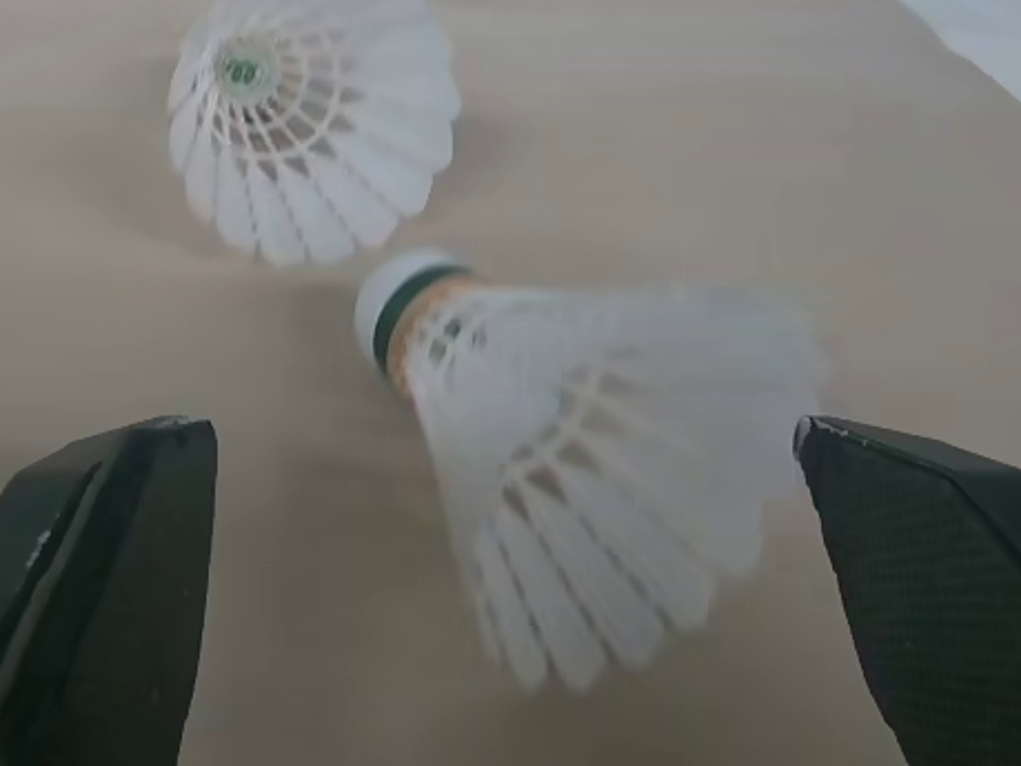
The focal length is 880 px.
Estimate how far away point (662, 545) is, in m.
0.120
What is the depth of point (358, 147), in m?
0.181
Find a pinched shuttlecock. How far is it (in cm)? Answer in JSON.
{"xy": [316, 103], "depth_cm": 18.0}
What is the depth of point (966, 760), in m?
0.071
